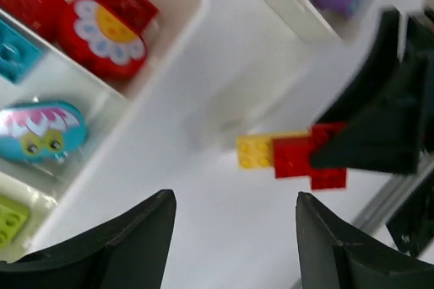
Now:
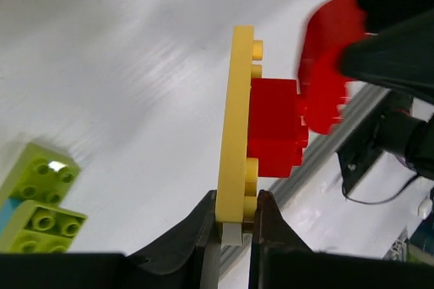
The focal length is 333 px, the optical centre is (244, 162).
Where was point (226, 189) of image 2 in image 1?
moved
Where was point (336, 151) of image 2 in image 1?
[385, 224]
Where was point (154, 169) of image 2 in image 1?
[209, 245]
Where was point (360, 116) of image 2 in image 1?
[406, 190]
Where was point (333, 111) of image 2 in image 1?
moved
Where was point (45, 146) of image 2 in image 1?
hidden
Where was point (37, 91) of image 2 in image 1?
[128, 194]
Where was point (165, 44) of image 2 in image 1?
[213, 153]
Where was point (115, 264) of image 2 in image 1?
on the gripper
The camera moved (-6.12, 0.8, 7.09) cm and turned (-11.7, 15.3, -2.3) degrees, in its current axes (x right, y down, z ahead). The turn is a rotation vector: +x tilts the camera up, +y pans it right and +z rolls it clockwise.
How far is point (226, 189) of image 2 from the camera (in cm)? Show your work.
In image 1: it moved, so can't triangulate
Depth ≈ 11.7 cm
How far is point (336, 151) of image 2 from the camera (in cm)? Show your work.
In image 1: (385, 224)
Lens distortion: small
Corrected for the turn = (385, 224) rotated by (11.7, -15.3, 2.3) degrees = (286, 156)
Shift in x = 286 - 336 = -50 px
Pixels from centre = 286 - 244 = 42 px
Depth = (focal length * move right - pixels from centre * move ahead) / shift = (333 * (-6.12) - 42 * 7.09) / (-50) = (-2037.96 - 297.78) / (-50) = -2335.74 / (-50) = 46.7 cm
